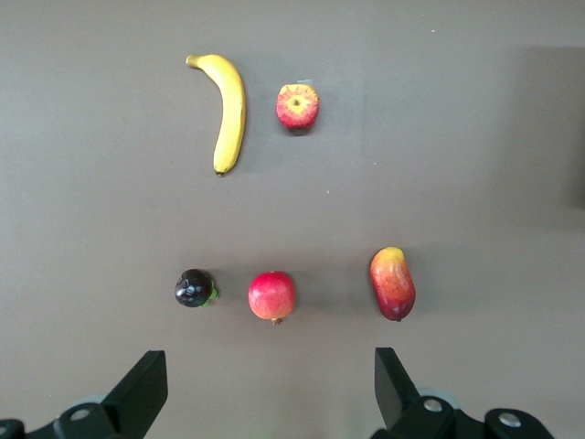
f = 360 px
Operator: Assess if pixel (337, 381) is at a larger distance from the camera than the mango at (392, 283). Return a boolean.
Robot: true
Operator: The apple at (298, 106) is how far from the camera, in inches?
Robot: about 20.2 inches
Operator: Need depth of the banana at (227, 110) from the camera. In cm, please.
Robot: about 54.3 centimetres
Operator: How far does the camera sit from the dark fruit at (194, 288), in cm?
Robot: about 56.8 centimetres
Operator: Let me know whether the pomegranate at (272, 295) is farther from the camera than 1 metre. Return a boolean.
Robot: false
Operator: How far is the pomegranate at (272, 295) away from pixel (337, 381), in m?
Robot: about 0.225 metres
